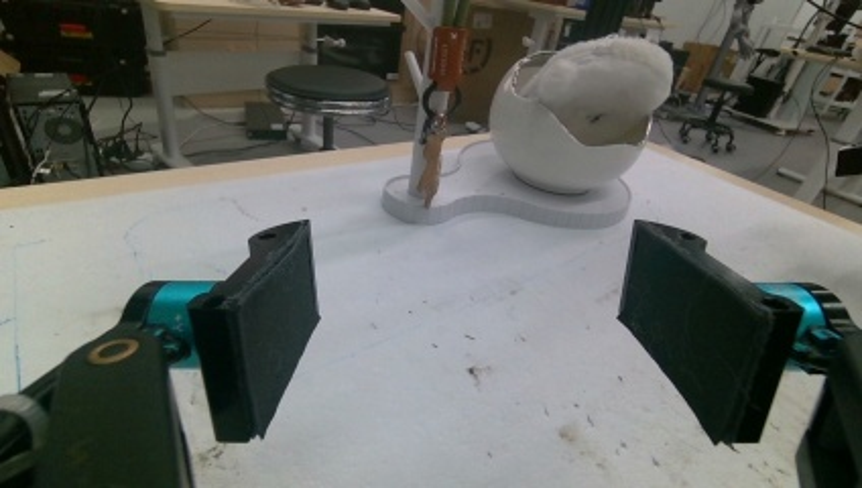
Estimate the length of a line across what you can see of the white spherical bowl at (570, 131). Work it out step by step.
True size ≈ 12.3 cm
Edges: (497, 90), (621, 172)
Size in pixels = √((621 - 497)² + (172 - 90)²) = 149 px
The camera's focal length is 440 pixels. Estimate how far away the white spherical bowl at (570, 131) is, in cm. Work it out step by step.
Distance = focal length × true size / size in pixels = 440 × 12.3 / 149 = 36.3 cm
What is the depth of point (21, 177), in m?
1.12
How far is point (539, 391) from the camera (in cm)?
21.5
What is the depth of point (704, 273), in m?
0.08
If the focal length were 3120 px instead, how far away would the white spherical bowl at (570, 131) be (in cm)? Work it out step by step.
Distance = focal length × true size / size in pixels = 3120 × 12.3 / 149 = 257.6 cm
